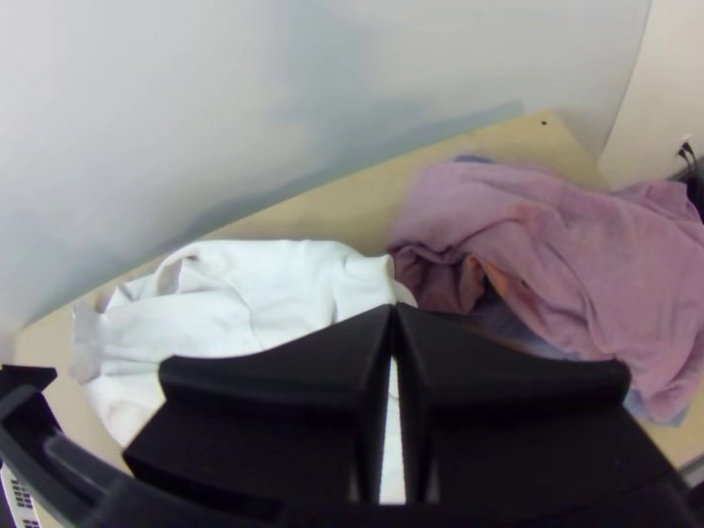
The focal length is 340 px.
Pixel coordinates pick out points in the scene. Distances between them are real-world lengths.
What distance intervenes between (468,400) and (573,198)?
0.202 m

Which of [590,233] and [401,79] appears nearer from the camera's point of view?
[590,233]

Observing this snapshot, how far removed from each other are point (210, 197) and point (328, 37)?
0.802 feet

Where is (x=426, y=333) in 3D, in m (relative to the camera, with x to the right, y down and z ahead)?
(0.016, 0.016, 0.071)

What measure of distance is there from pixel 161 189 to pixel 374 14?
1.052 feet

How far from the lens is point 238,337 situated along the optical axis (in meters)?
0.296

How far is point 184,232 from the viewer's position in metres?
0.440

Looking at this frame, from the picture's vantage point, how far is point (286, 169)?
1.326 feet

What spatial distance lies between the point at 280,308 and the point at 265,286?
0.031m

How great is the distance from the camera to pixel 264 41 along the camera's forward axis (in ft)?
0.843

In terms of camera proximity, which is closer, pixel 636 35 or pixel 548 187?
pixel 548 187

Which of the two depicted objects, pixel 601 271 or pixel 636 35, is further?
pixel 636 35

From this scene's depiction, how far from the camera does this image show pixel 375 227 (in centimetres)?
32.5

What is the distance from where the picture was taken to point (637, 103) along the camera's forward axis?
44.2 centimetres

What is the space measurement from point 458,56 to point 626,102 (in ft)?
1.431

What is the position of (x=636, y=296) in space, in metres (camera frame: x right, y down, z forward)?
(0.162, 0.025, 0.143)

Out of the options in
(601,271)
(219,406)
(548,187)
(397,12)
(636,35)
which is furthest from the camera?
(636,35)

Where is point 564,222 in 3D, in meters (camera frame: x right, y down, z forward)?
(0.129, -0.023, 0.174)

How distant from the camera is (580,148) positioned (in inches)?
11.28

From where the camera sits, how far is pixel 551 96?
0.399 m

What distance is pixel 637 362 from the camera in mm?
145

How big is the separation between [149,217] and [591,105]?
28.89 inches

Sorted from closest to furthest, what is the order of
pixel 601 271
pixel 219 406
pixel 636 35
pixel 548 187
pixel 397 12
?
pixel 219 406, pixel 601 271, pixel 548 187, pixel 397 12, pixel 636 35
